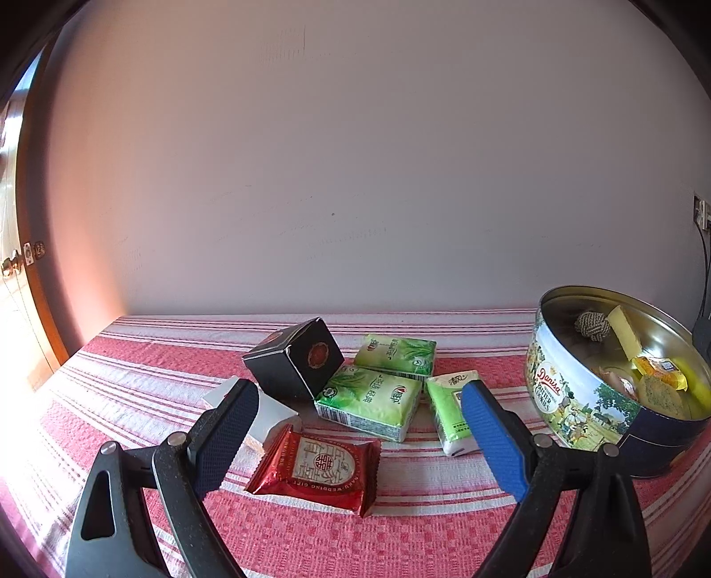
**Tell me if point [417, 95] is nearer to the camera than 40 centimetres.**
yes

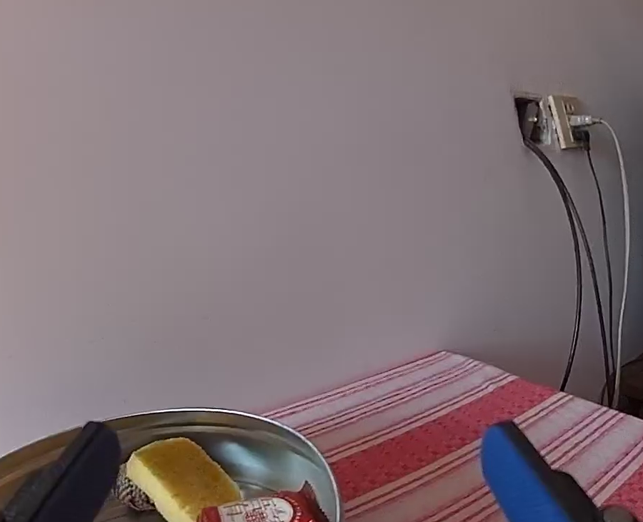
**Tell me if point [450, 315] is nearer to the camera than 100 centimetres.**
yes

